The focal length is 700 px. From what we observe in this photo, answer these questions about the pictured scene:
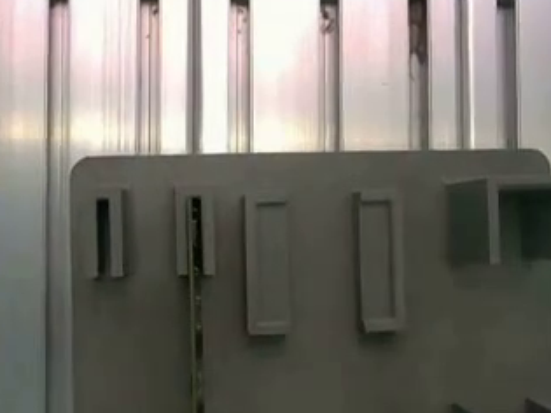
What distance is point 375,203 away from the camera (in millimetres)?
292

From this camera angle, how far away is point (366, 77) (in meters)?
0.311

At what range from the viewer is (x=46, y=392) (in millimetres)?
288

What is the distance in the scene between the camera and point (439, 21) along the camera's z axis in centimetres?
31.7

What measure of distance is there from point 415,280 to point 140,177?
124mm

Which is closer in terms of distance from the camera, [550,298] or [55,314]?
[55,314]

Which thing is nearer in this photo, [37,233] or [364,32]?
[37,233]

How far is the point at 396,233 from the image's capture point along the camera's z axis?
290mm

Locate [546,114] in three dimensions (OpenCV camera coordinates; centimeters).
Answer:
(12.0, -4.1, 32.2)

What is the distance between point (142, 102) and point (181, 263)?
75 mm

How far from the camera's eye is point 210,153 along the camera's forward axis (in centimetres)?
30.0

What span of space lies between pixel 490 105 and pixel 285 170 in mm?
98

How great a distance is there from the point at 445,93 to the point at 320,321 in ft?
0.377

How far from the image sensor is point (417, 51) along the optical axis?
32.1 centimetres

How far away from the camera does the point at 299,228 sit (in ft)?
0.965

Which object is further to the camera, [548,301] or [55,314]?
[548,301]

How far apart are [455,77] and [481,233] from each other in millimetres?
81

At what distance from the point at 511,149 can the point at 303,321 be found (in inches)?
4.63

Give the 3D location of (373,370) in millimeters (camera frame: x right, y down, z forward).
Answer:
(41, 69, 298)

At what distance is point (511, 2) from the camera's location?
0.324 metres

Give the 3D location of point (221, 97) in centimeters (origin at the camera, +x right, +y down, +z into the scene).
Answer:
(-2.4, -4.8, 30.3)
